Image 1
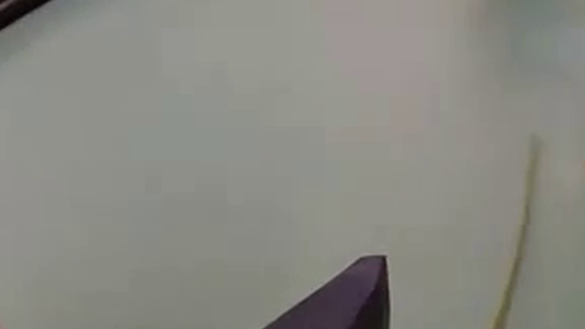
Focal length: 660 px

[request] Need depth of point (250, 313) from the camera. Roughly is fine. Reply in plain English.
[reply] 31 centimetres or so.
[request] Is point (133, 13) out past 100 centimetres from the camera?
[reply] no
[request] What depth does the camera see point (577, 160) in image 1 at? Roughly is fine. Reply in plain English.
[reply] Around 38 centimetres.
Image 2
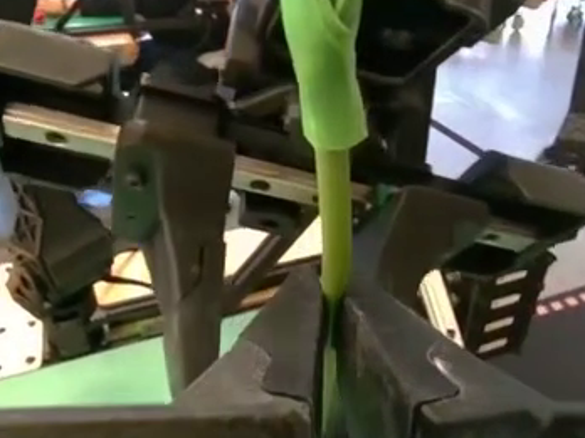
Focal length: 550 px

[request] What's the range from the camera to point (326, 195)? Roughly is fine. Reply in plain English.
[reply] 9 centimetres or so.
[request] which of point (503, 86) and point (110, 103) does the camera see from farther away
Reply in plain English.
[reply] Farther: point (503, 86)
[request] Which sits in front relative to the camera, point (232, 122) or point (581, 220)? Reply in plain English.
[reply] Point (232, 122).
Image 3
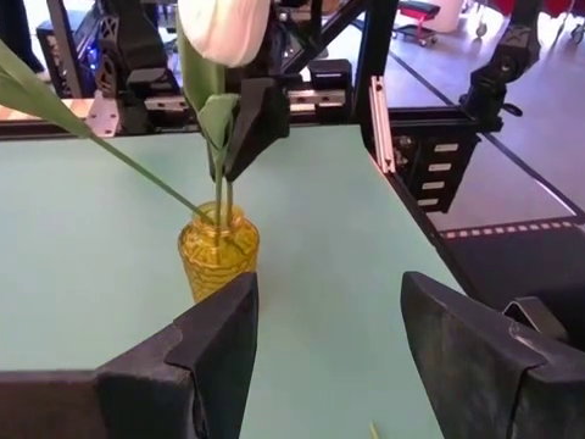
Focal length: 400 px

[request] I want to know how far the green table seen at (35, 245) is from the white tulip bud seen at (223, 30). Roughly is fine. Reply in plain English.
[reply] About 40 centimetres.
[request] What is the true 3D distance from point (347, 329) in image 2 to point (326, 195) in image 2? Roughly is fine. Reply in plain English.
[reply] Around 2 centimetres.
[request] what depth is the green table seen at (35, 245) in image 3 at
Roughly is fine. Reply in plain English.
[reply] Estimated at 43 centimetres.
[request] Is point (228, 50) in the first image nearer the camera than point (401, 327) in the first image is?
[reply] no
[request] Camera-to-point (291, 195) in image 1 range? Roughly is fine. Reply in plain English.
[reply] Close to 37 centimetres.
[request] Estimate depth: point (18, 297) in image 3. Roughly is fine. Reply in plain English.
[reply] Roughly 38 centimetres.
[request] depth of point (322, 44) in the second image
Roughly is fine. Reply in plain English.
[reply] 8 centimetres.
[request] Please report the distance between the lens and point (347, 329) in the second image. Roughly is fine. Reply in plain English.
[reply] About 9 centimetres from the camera.
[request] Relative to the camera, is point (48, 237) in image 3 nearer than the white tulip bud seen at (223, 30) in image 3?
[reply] no
